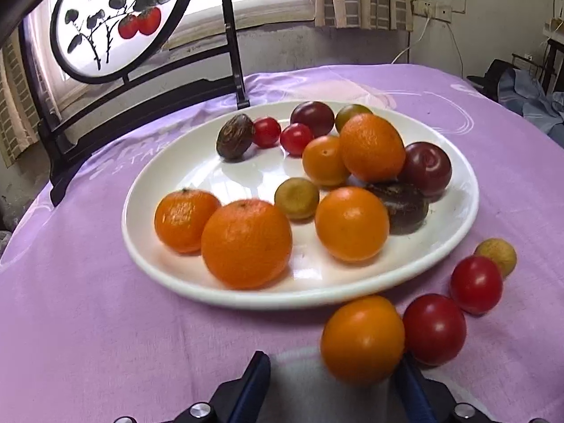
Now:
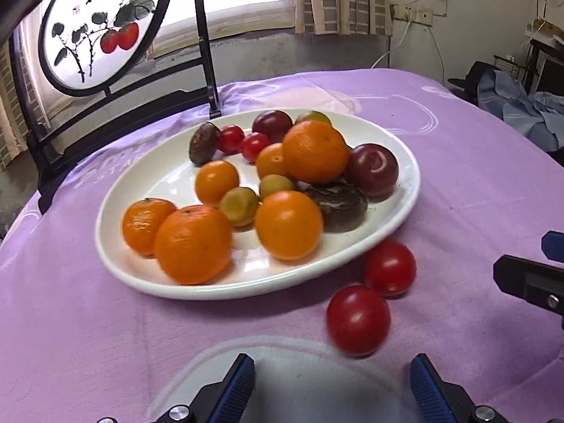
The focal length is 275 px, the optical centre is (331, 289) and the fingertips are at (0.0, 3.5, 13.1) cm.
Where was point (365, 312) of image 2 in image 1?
[447, 322]
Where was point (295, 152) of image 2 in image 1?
[355, 147]
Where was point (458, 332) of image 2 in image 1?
[516, 341]
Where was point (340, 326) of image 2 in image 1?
[422, 335]
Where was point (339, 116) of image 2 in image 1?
[380, 111]
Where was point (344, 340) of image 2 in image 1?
[424, 348]
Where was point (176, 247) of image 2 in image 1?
[232, 246]
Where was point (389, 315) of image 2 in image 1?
[465, 325]
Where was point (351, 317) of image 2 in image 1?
[435, 327]
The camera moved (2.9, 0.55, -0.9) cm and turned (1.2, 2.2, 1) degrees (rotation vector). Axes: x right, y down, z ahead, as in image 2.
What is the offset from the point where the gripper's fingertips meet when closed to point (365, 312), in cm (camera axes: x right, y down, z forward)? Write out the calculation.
Match in image 1: (447, 322)
Lens distortion: too large to triangulate
Depth ~ 11.7 cm
Right of the camera = (x - centre x) * depth / focal length = (365 - 331) * 11.7 / 275 = 1.4 cm
Down from the camera = (y - centre y) * depth / focal length = (312 - 289) * 11.7 / 275 = 1.0 cm
From the fingertips = (right, down, depth) - fingertips = (1.4, 1.0, 11.7) - (0.0, 3.5, 13.1) = (1.4, -2.5, -1.4) cm
Between the fingers? no
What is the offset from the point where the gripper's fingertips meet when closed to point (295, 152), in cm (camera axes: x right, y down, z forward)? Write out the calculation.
Match in image 1: (355, 147)
Lens distortion: too large to triangulate
Depth ~ 14.9 cm
Right of the camera ~ -2.1 cm
Down from the camera ~ -8.2 cm
From the fingertips = (right, down, depth) - fingertips = (-2.1, -8.2, 14.9) - (0.0, 3.5, 13.1) = (-2.1, -11.7, 1.8) cm
Between the fingers? no
